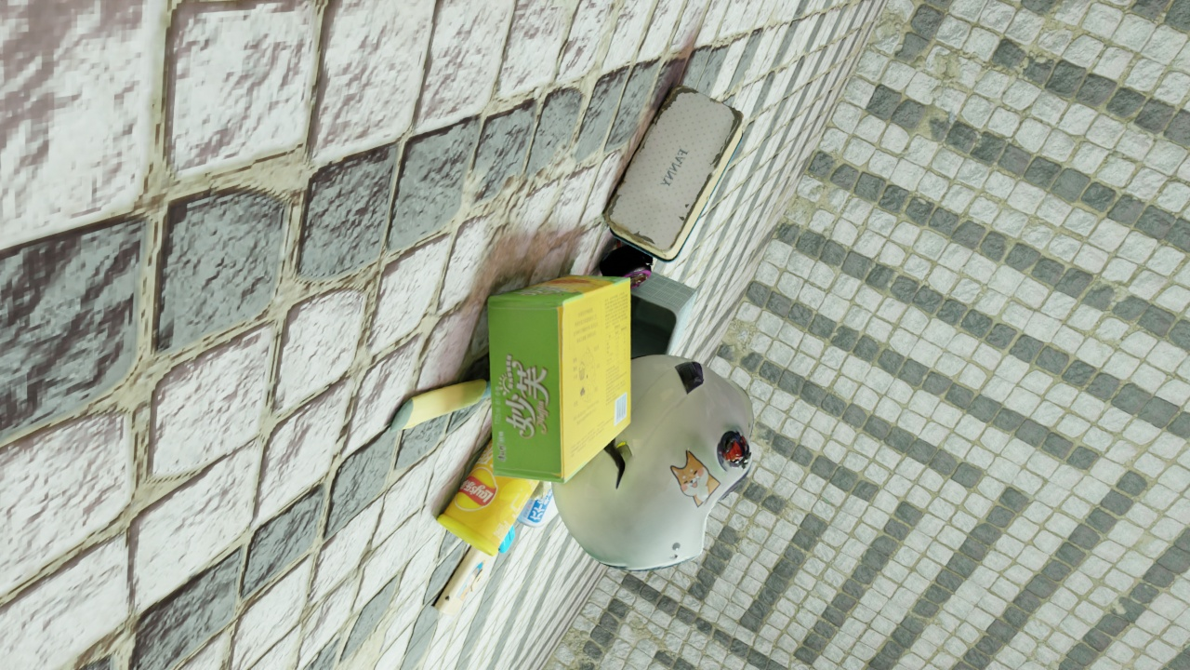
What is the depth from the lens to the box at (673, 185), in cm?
89.5
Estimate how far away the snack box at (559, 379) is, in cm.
79.3
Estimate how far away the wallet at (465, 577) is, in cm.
110.8
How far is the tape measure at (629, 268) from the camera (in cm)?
97.0
